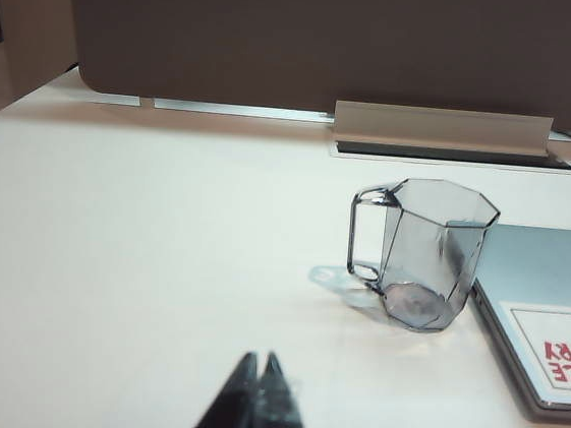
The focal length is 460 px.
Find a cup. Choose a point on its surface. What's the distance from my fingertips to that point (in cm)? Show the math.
Where the fingertips would meet: pixel (260, 370), depth: about 9.5 cm
Cup: pixel (413, 274), depth: about 34.6 cm
Forward = object depth - fingertip depth = 34.6 - 9.5 = 25.1 cm
Right of the fingertips: about 9.0 cm
Down from the fingertips: about 2.9 cm
Straight-line distance = sqrt(forward^2 + right^2 + down^2) = sqrt(25.1^2 + 9.0^2 + 2.9^2) = 26.8 cm
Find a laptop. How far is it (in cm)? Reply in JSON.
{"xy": [549, 285], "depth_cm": 40.5}
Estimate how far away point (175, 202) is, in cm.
51.4
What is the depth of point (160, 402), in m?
0.289
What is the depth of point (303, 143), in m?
0.710
